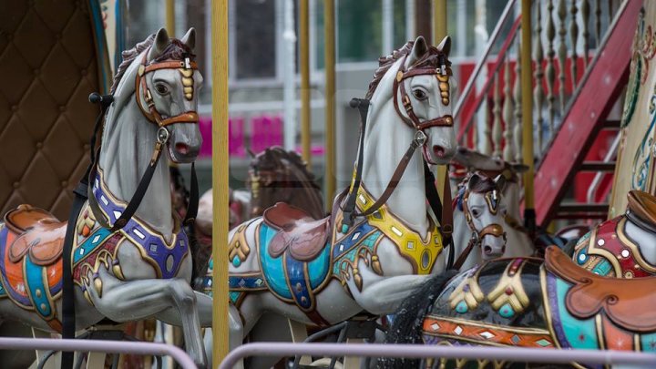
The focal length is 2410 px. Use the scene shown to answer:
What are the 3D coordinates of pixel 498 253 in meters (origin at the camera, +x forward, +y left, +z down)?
(12.99, -0.92, 0.37)

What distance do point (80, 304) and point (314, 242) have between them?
4.35ft

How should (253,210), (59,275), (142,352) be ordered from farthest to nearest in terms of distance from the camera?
(253,210) > (59,275) > (142,352)

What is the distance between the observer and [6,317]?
11594 mm

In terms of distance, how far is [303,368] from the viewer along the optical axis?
1182cm

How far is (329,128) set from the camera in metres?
16.8

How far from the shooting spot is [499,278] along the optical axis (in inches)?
312

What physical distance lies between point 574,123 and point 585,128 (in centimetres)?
46

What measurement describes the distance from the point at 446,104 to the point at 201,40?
17455 millimetres

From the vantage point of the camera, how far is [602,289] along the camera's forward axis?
7.73 metres

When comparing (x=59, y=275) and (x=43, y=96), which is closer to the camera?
(x=59, y=275)

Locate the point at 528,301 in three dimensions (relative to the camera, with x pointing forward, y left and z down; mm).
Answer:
(7711, -644, 374)

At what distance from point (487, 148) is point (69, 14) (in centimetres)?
723

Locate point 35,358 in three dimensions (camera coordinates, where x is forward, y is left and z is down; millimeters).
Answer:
(12352, 1499, 893)

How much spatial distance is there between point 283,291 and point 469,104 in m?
18.0

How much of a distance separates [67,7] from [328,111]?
3.46 metres

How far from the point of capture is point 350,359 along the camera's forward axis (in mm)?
10781

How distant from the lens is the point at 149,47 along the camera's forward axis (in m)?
10.5

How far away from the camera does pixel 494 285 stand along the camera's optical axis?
7.89 meters

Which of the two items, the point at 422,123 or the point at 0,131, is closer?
the point at 422,123

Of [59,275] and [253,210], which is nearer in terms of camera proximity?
[59,275]

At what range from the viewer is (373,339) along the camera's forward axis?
1162 centimetres

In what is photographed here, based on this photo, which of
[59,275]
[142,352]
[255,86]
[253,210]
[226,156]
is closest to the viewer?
[142,352]
